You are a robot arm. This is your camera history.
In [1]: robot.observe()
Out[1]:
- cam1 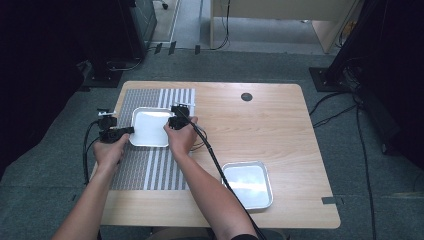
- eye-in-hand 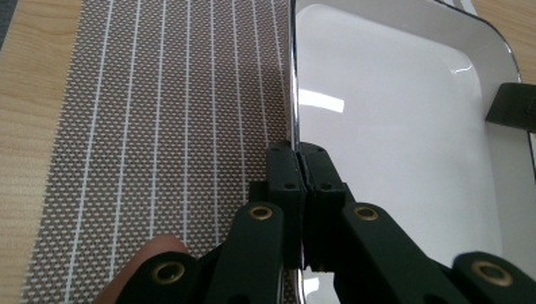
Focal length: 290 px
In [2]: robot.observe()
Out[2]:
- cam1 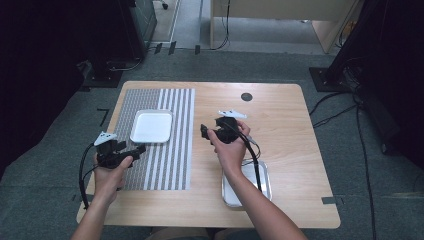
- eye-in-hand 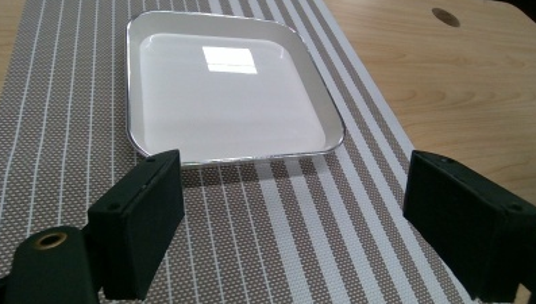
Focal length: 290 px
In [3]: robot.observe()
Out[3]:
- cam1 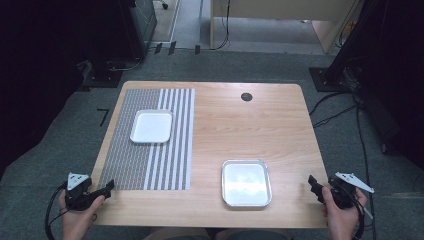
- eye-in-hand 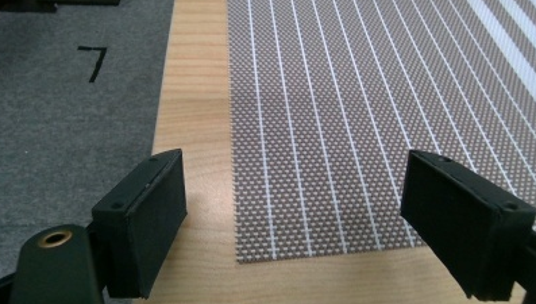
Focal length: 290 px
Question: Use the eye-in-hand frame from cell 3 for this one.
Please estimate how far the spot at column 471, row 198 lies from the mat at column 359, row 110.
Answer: 0.075 m.

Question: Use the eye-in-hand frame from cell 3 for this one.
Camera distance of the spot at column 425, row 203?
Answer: 0.082 m.

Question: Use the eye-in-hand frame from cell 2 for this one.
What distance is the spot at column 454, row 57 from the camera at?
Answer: 0.380 m.

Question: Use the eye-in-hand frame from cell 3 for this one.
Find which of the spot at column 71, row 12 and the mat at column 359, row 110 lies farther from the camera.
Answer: The spot at column 71, row 12.

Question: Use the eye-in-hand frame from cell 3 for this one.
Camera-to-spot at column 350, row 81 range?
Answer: 0.143 m.

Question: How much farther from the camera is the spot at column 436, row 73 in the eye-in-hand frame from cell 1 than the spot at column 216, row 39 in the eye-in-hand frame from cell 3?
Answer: 0.024 m.

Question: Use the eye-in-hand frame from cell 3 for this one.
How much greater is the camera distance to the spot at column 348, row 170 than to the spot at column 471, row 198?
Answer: 0.053 m.

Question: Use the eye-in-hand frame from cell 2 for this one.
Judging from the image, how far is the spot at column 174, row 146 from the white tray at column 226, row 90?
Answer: 0.068 m.

